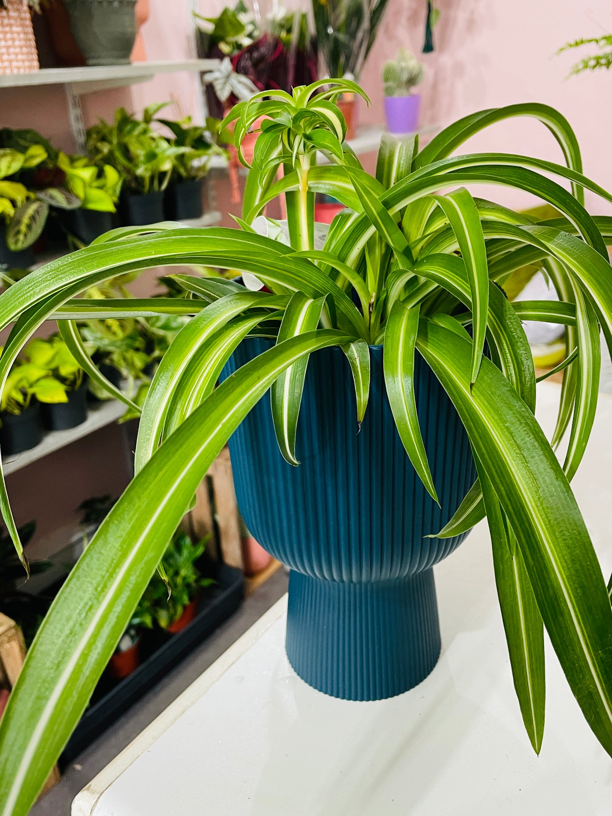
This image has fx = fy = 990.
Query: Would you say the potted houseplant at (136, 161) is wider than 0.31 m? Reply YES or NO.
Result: NO
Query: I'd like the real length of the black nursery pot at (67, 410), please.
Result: Around 0.11 m
